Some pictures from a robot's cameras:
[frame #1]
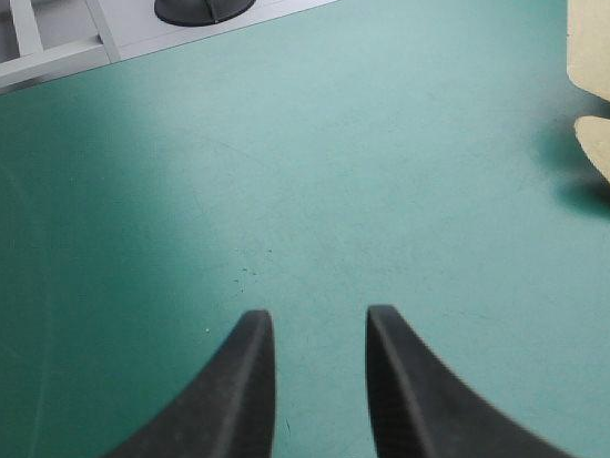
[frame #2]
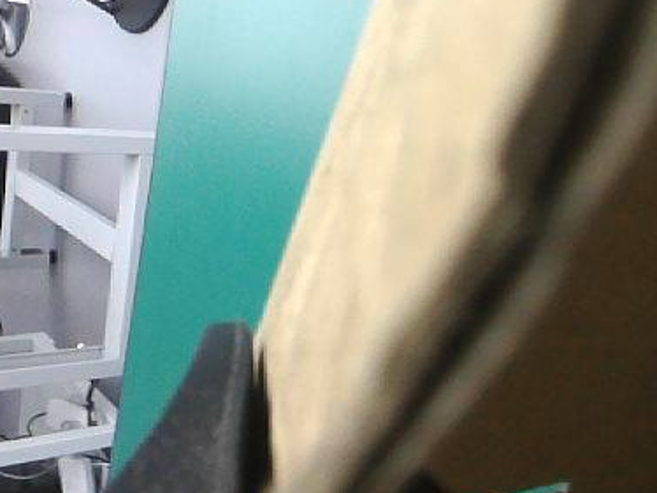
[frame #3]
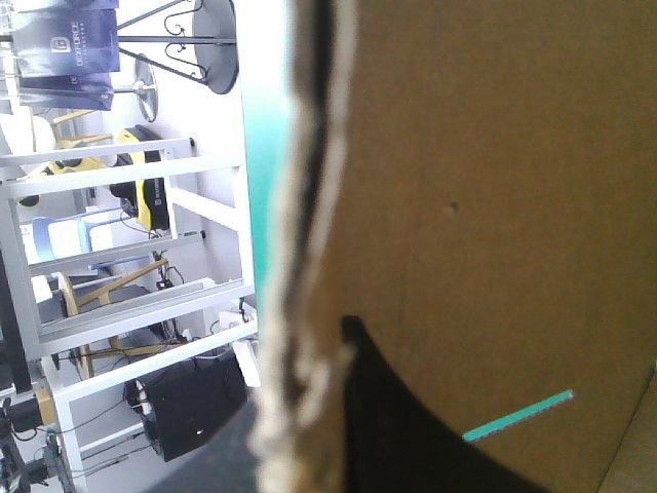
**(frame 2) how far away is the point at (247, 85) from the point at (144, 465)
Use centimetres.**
about 41.1 centimeters

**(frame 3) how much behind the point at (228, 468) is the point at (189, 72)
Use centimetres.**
about 229.3 centimeters

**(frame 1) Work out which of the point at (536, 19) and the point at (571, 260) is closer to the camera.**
the point at (571, 260)

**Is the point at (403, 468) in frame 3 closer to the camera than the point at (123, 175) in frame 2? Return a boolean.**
true

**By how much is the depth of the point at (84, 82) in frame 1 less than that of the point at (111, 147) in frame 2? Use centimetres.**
108.0 centimeters

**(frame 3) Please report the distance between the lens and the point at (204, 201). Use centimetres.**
about 227.0 centimeters

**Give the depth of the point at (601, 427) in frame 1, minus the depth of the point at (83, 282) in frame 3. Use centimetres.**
-306.1 centimeters

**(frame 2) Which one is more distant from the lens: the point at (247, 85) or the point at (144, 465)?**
the point at (247, 85)

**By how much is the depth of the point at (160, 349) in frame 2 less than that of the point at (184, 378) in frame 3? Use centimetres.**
147.2 centimeters

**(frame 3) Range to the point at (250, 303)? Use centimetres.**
about 221.0 centimeters

